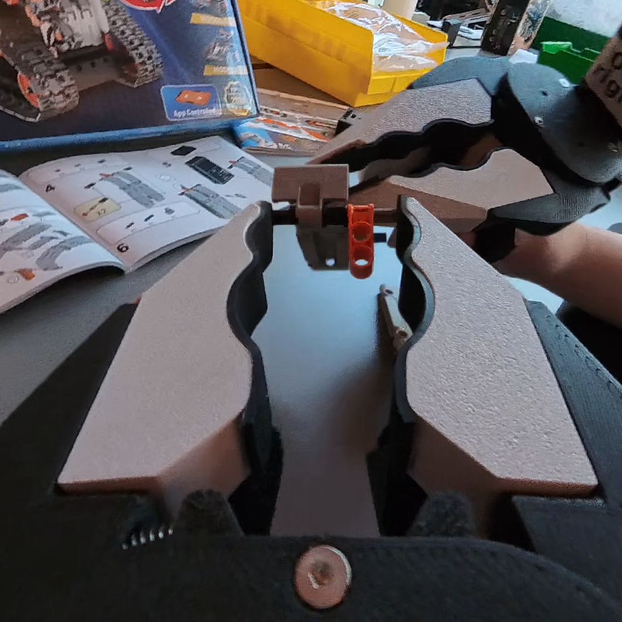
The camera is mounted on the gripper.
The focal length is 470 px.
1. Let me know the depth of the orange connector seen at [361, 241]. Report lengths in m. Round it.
Approximately 0.14 m.
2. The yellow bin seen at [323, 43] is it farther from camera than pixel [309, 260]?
Yes.
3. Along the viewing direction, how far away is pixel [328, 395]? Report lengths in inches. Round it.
Approximately 10 in.
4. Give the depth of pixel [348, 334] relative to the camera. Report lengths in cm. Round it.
Approximately 29 cm.
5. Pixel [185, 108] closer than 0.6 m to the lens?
Yes.
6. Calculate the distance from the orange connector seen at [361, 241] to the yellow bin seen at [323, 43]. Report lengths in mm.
Approximately 573 mm.
